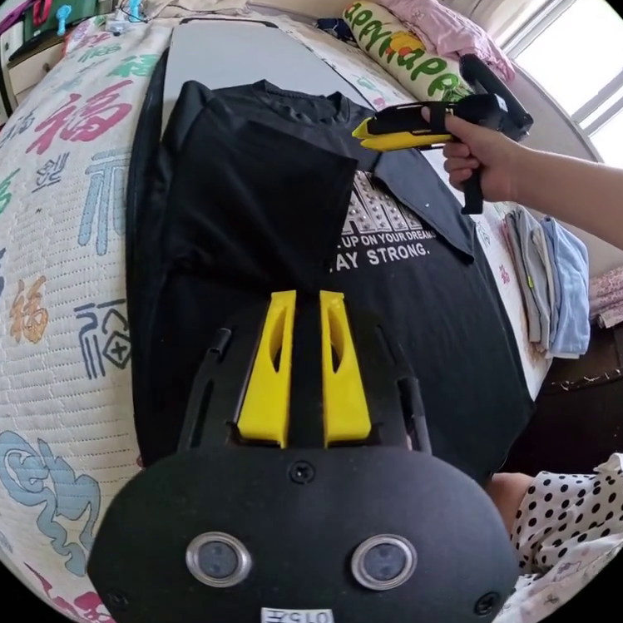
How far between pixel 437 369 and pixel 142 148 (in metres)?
0.558

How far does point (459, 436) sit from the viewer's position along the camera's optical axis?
0.305 metres

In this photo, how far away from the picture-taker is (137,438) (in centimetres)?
17.6

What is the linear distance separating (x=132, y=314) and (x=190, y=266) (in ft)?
0.269

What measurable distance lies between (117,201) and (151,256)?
0.115m

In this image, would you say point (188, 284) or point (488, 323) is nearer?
point (188, 284)

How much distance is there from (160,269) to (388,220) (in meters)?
0.344

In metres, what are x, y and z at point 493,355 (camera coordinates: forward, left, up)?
(0.384, -0.371, -0.098)

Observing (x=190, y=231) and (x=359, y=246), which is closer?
(x=190, y=231)

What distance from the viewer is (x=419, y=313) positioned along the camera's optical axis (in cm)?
32.7

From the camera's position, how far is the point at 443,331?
0.339m

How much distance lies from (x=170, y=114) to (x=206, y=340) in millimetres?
383

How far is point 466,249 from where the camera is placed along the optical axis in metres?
0.423

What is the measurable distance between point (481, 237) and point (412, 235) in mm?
370

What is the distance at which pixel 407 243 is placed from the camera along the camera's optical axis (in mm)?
358

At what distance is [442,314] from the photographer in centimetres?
34.7

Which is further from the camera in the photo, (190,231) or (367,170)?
(367,170)

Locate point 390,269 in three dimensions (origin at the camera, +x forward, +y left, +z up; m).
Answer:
(0.326, -0.117, 0.060)

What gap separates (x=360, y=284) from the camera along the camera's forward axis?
0.980 feet

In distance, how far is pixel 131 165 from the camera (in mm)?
227

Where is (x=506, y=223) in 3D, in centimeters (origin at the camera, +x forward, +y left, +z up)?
(64.2, -73.9, 31.3)
